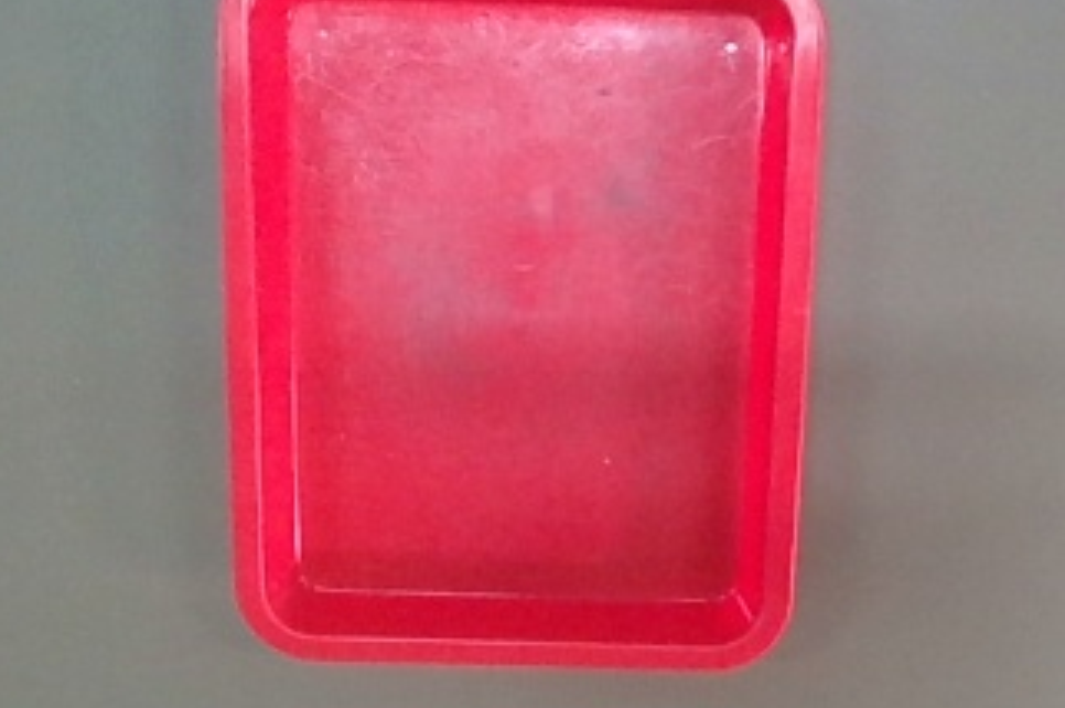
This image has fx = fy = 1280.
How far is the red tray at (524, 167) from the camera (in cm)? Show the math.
True span ≈ 26.2 cm
Edge pixels: (228, 296), (807, 311)
Apparent span = sqrt((807 - 228)^2 + (311 - 296)^2) = 579 px
Distance = focal length * true span / apparent span = 1280 * 26.2 / 579 = 57.9 cm
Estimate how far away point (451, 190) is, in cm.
59.7
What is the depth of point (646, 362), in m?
0.614
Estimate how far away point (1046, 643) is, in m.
0.647
